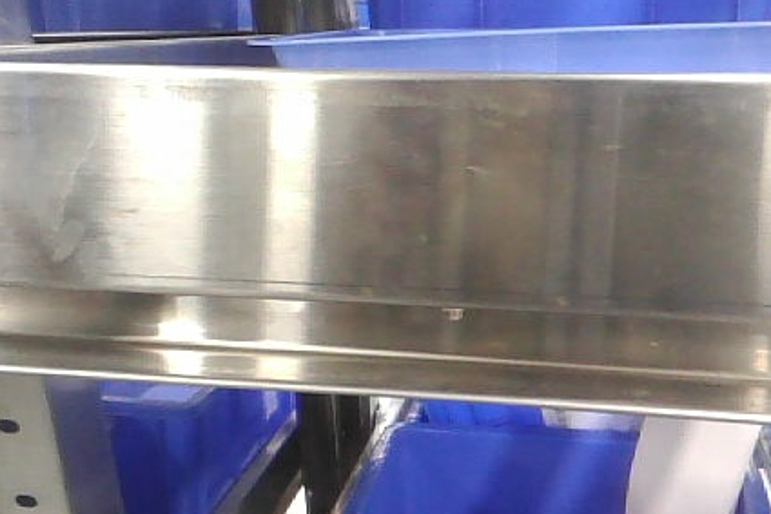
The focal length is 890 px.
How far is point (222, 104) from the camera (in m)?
0.260
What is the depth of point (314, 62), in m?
0.508
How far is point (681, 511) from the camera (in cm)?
82.4
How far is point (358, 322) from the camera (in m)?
0.306
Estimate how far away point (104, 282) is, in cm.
28.0
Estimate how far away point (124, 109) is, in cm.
26.5
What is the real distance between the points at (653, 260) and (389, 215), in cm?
7.7
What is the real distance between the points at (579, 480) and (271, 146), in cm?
67.9
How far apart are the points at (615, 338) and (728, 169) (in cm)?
7.3
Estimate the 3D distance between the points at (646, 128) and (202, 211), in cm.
13.3
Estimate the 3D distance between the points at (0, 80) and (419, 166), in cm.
13.1
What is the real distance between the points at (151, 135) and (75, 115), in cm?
2.5
